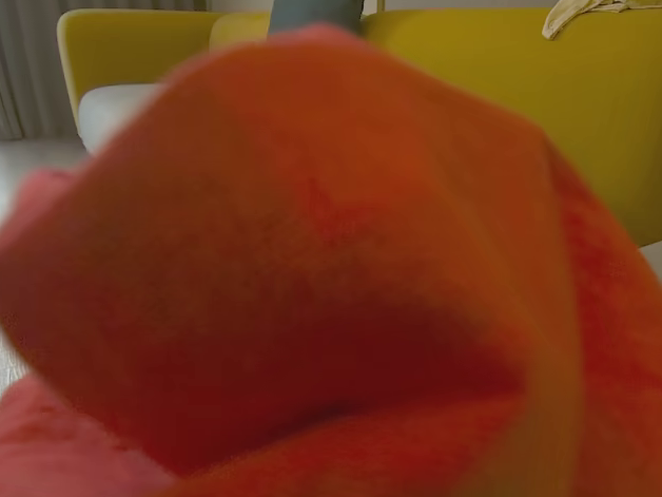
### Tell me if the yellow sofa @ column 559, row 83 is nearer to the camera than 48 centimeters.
no

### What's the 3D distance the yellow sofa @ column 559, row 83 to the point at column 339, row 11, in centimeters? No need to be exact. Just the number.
74

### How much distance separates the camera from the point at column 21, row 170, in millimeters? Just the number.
2391

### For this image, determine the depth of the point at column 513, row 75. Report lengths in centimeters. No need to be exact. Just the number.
99

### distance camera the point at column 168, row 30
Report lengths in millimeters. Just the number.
2413

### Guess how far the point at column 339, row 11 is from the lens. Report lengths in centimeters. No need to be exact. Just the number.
144

